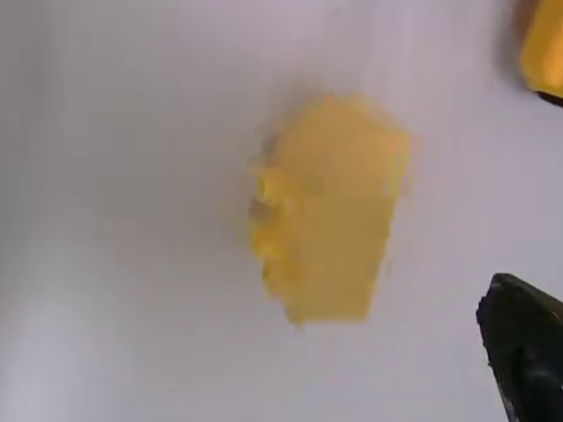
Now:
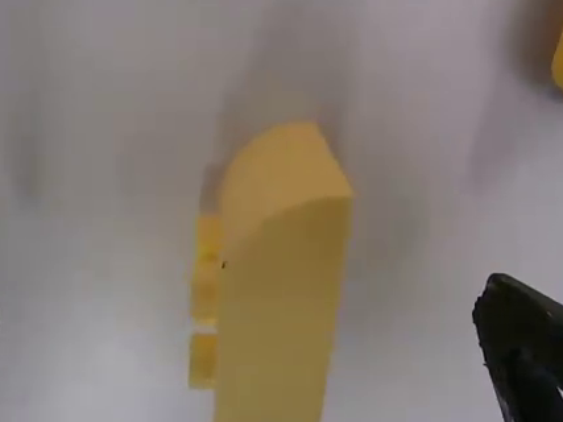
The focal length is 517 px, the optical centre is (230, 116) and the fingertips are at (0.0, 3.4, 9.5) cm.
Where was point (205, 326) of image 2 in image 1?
[272, 255]
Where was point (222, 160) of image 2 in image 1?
[277, 129]
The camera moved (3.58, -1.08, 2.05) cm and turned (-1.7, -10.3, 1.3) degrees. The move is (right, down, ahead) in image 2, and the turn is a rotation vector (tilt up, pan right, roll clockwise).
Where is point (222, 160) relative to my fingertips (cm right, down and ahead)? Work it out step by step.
Match in image 1: (277, 129)
Lens distortion: small
Without the rotation = (277, 129) rotated by (1.7, 10.3, -1.3) degrees = (373, 112)
Parallax in x = 373 − 222 = 151 px
Pixels from centre = 373 − 230 = 143 px
Depth = (focal length × move right − pixels from centre × move ahead) / parallax = (517 × 3.58 − 143 × 2.05) / 151 = (1850.86 − 293.15) / 151 = 1557.71 / 151 = 10.3 cm
Right of the camera = (x − centre x) × depth / focal length = (222 − 230) × 10.3 / 517 = -0.2 cm
Down from the camera = (y − centre y) × depth / focal length = (160 − 116) × 10.3 / 517 = 0.9 cm
Offset = (right, down, depth) − fingertips = (-0.2, 0.9, 10.3) − (0.0, 3.4, 9.5) = (-0.2, -2.5, 0.8) cm
Is that point where the fingertips would close? no
